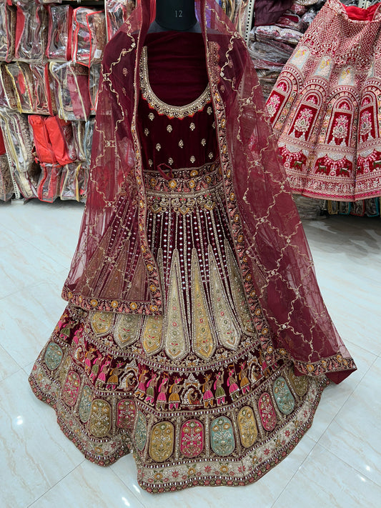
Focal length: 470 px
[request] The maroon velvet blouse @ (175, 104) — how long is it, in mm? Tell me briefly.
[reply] A ruler laid along the maroon velvet blouse @ (175, 104) would read about 410 millimeters.
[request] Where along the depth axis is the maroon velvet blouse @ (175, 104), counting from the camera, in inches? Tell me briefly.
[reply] The camera is separated from the maroon velvet blouse @ (175, 104) by 52.3 inches.
